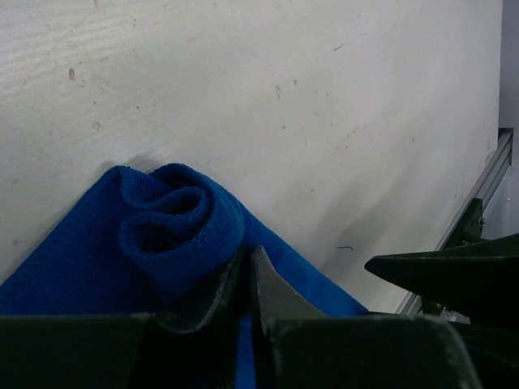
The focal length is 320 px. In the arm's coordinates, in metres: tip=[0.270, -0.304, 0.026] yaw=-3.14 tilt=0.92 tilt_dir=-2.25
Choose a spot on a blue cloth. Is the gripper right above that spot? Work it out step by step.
Blue cloth: pixel (143, 235)
Going straight down, the gripper lands at: (222, 238)
Offset right in the image ≈ -0.048 m
Offset up in the image ≈ 0.016 m
Image right, in the arm's axes = (cos(yaw), sin(yaw)) = (cos(-3.14), sin(-3.14)) = (-1.000, -0.002)
Image up, in the arm's axes = (-sin(yaw), cos(yaw)) = (0.002, -1.000)
Move = offset right × image right + offset up × image up = -0.048 × (-1.000, -0.002) + 0.016 × (0.002, -1.000) = (0.048, -0.016) m
Goal = tip + move = (0.270, -0.304) + (0.048, -0.016) = (0.318, -0.320) m
Distance to move = √(0.048² + (-0.016)²) = 0.051 m
Lined up (within 0.02 m)? 0.051 ≥ 0.02, so no
